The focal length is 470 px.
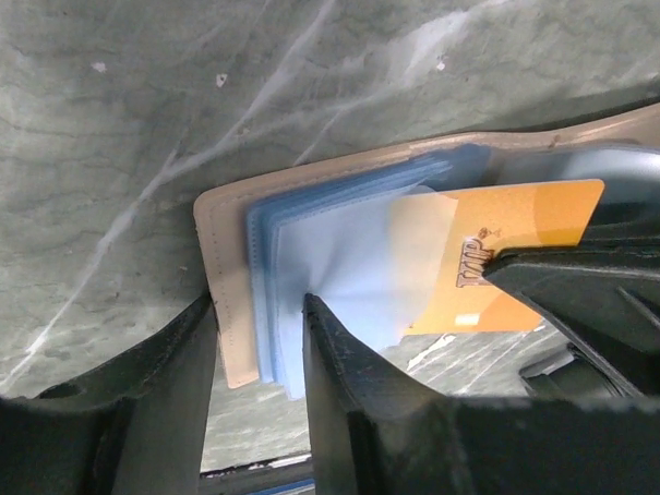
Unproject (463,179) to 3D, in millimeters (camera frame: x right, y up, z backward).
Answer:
(37, 19, -138)

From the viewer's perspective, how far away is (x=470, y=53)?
114mm

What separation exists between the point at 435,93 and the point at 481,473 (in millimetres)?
103

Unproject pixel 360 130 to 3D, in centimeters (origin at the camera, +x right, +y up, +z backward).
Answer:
(0.7, 2.9, -11.8)

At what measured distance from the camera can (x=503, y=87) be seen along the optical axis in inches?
5.00

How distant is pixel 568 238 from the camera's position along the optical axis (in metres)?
0.14

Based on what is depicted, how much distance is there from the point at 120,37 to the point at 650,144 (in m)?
0.17

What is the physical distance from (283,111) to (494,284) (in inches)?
3.58

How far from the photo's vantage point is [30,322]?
121 millimetres

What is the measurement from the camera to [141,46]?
0.08 metres

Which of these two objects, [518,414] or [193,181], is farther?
[193,181]

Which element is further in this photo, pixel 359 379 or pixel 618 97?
pixel 618 97

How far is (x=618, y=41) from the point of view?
13.1cm

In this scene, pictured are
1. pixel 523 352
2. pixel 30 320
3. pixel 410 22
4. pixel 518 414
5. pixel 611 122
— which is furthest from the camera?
pixel 523 352

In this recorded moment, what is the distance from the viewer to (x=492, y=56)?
0.383 ft

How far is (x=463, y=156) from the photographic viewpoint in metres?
0.13

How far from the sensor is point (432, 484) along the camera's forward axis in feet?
0.12

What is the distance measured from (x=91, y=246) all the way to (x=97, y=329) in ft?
0.12

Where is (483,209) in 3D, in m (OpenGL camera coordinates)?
(0.042, 0.011, -0.137)

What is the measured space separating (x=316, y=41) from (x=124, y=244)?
0.07 metres

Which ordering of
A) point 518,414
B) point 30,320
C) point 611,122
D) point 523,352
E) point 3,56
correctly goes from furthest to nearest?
point 523,352 > point 611,122 > point 30,320 > point 3,56 > point 518,414

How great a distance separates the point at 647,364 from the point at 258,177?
5.69 inches
